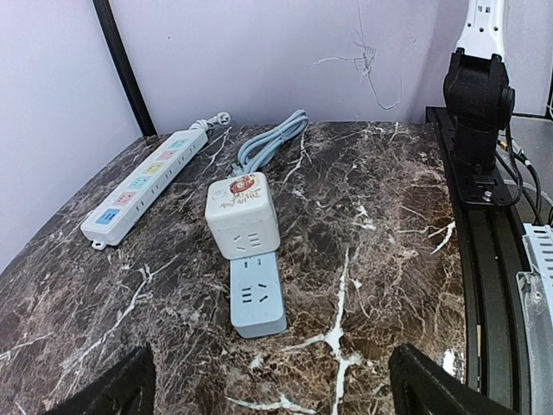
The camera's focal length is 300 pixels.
Comparing point (156, 302) with the white cube socket at (242, 216), the object at greater depth is point (156, 302).
The short blue strip at (257, 298) appears at a camera distance of 0.24m.
The depth of point (400, 288) is 0.24m.
In the real scene, the short blue strip at (257, 298) and the white cube socket at (242, 216) are separated by 0.07m, point to point.
